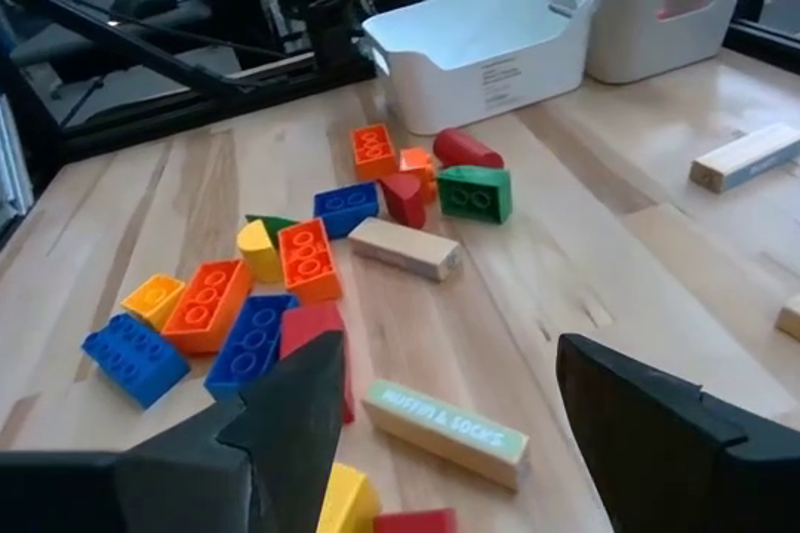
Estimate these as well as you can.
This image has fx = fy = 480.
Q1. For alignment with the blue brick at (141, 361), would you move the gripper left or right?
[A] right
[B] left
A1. B

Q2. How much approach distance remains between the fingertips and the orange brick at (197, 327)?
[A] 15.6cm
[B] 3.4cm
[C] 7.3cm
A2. A

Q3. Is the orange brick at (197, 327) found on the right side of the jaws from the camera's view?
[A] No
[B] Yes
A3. A

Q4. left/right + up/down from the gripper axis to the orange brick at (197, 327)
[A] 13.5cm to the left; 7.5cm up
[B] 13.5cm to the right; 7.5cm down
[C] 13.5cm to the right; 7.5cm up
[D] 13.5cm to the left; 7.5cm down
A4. D

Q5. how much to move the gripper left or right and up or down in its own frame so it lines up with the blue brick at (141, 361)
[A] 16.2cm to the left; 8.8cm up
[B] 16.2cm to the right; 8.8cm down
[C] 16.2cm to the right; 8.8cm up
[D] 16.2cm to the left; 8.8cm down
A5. D

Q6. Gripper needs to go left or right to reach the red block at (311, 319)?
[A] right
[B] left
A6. B

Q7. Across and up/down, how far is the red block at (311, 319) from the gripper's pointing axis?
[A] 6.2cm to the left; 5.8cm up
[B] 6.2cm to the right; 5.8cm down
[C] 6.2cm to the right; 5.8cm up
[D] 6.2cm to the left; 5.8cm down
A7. D

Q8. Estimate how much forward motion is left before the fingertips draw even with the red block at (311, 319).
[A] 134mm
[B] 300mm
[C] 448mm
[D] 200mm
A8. A

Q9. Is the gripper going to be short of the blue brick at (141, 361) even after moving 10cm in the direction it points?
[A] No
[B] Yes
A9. B

